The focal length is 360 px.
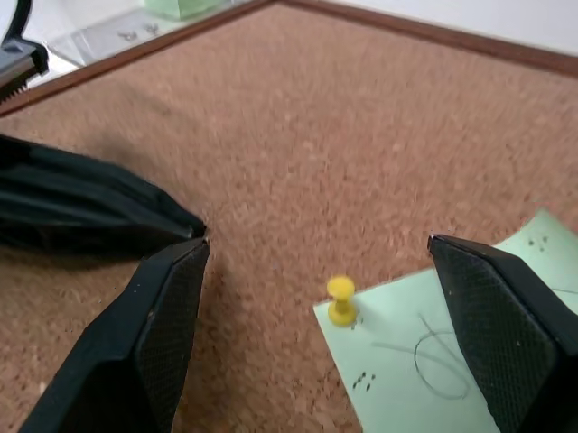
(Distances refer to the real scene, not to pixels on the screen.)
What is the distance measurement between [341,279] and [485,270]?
3.2cm

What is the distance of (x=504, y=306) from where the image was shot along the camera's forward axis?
68 millimetres

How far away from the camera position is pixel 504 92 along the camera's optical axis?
16.3cm

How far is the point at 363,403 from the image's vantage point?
8.2 cm

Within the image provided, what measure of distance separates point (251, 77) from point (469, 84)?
0.364 feet

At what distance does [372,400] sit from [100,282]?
0.285 ft

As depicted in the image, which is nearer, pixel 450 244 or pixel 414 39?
pixel 450 244

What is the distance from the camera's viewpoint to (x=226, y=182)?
0.455ft

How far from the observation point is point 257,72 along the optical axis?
0.655ft

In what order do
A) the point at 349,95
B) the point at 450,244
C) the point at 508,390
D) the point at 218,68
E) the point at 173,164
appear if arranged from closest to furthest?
the point at 508,390 → the point at 450,244 → the point at 173,164 → the point at 349,95 → the point at 218,68

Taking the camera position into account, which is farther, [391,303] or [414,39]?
[414,39]

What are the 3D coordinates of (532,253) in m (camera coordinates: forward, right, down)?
(0.104, 0.073, 0.011)

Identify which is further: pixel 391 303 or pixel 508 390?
pixel 391 303

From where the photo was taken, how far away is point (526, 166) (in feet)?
0.426

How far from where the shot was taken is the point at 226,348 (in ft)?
0.310

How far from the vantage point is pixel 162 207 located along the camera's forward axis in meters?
0.112

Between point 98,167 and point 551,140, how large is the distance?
0.538 feet

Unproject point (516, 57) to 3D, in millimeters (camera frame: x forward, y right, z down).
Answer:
(182, 119, -81)

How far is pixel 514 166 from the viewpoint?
5.13 inches

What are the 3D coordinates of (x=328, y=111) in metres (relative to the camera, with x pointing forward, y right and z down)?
(0.166, 0.021, -0.048)

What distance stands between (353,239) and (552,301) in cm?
5.8

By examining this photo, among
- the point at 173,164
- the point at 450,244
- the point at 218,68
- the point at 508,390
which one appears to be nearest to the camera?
the point at 508,390
